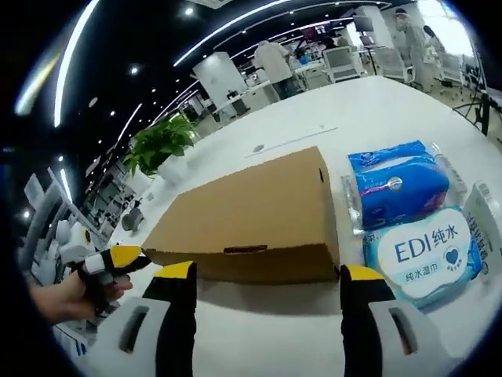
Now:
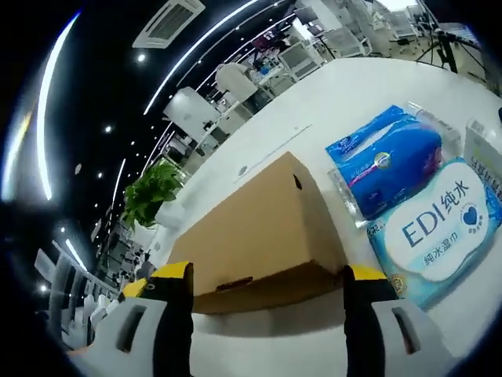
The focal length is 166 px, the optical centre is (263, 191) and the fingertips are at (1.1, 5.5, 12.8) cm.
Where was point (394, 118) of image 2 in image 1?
[416, 152]
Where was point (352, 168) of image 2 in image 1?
[367, 180]
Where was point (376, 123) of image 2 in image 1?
[399, 151]
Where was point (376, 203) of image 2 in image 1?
[377, 218]
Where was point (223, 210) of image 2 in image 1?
[234, 180]
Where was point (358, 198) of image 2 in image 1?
[365, 208]
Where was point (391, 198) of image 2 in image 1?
[391, 218]
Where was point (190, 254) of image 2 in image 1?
[194, 213]
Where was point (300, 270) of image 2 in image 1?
[312, 250]
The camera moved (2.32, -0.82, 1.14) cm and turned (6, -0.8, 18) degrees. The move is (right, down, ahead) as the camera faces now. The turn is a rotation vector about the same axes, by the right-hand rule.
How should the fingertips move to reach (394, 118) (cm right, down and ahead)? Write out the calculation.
In image 1: (416, 152)
Lens distortion: too large to triangulate
Depth ≈ 14.1 cm
Right of the camera ≈ 16.2 cm
Down from the camera ≈ -9.1 cm
Offset = (right, down, depth) − fingertips = (16.2, -9.1, 14.1) − (1.1, 5.5, 12.8) = (15.1, -14.6, 1.3) cm
Is that point where the fingertips would close? no
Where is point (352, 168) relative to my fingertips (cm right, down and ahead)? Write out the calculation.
In image 1: (367, 180)
Lens distortion: too large to triangulate
Depth ≈ 15.6 cm
Right of the camera ≈ 9.4 cm
Down from the camera ≈ -2.5 cm
Offset = (right, down, depth) − fingertips = (9.4, -2.5, 15.6) − (1.1, 5.5, 12.8) = (8.3, -8.0, 2.8) cm
Is that point where the fingertips would close? no
